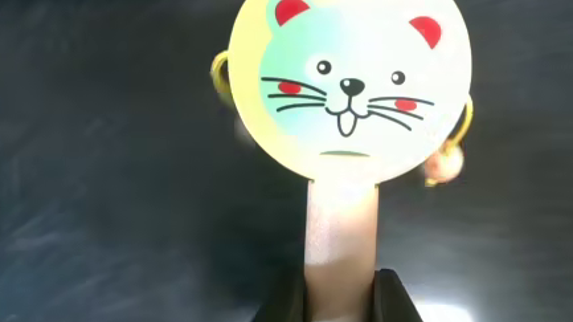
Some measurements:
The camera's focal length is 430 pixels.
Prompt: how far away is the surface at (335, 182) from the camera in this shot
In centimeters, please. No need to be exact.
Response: 9cm

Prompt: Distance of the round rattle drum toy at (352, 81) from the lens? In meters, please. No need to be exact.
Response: 0.09m

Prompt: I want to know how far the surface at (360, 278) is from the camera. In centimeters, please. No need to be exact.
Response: 9cm

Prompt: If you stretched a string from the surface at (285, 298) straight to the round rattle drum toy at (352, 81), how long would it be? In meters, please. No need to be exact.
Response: 0.04m

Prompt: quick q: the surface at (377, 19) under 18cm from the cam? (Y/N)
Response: Y

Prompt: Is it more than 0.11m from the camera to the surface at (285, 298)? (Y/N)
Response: N

